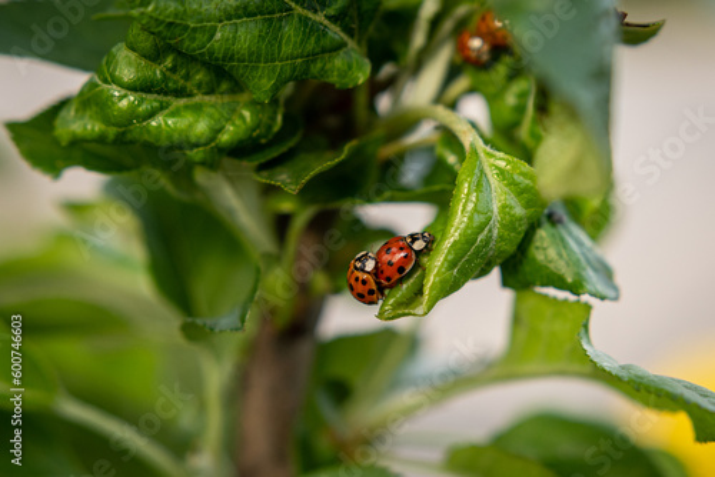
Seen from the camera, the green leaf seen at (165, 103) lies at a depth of 11.7 centimetres.
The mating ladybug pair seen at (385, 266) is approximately 0.5 centimetres in width.
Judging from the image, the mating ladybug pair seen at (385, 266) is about 1.1 centimetres long.
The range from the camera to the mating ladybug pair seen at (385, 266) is 12.3 centimetres.
